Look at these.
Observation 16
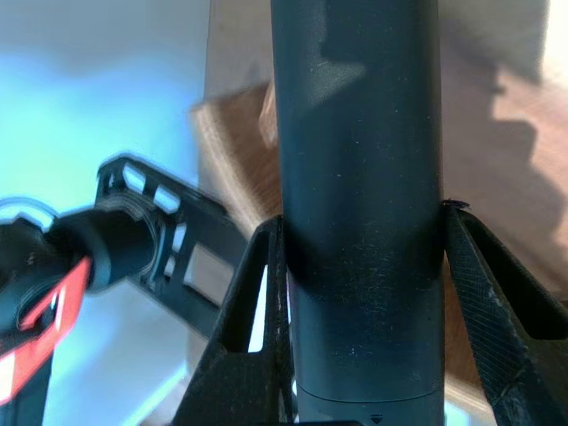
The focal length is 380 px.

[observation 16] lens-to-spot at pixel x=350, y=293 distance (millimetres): 102
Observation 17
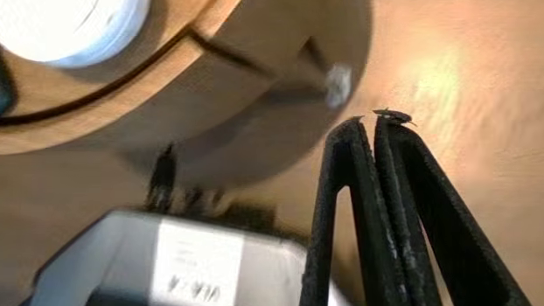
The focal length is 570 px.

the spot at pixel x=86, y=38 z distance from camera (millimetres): 271
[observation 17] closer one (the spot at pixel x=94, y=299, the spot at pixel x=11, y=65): spot at pixel x=11, y=65
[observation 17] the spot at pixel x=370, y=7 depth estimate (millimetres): 865
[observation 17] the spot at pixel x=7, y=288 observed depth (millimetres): 996
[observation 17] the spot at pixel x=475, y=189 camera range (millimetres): 817
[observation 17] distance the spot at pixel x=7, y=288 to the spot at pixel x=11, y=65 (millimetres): 784
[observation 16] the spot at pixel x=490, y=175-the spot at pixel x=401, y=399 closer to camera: spot at pixel x=401, y=399
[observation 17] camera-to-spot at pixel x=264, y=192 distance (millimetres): 881
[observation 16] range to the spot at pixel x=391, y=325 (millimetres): 102
